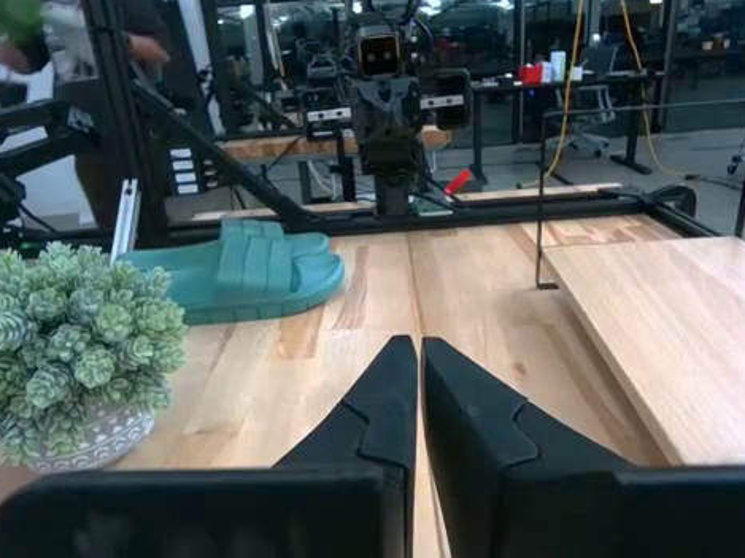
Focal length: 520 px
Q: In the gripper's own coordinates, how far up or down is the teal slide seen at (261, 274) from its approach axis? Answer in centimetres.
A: down: 13.4
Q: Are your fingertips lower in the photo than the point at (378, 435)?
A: no
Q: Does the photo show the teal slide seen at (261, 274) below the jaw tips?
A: no
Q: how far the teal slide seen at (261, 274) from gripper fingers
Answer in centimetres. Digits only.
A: 43.8
